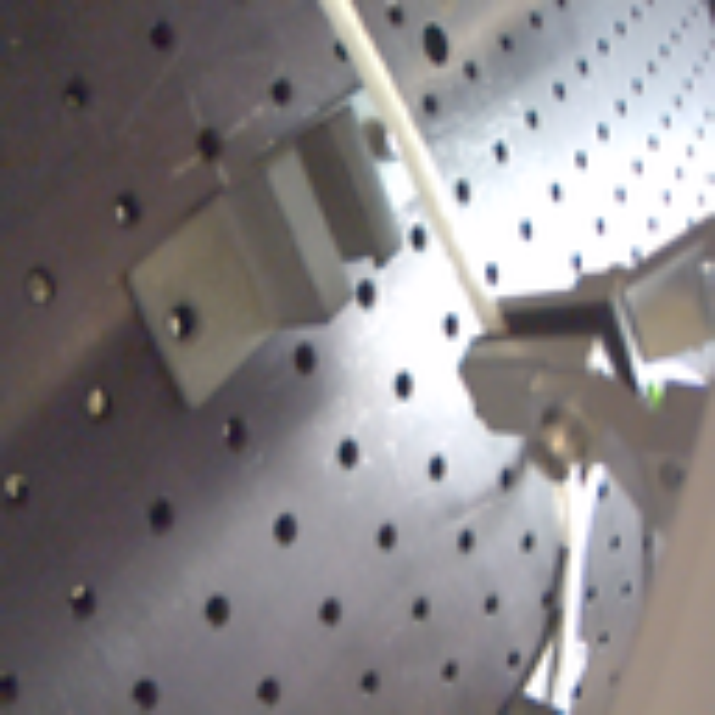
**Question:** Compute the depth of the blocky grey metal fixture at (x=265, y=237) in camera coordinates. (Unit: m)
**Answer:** 0.132 metres

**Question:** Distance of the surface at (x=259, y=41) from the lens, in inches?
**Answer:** 5.8 inches

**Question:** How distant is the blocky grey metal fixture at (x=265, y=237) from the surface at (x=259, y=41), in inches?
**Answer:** 1.8 inches

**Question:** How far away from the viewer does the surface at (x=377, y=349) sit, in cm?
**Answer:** 17.3 centimetres

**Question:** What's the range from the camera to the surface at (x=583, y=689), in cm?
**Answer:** 25.1 centimetres

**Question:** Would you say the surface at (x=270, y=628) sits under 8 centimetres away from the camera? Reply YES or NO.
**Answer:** NO

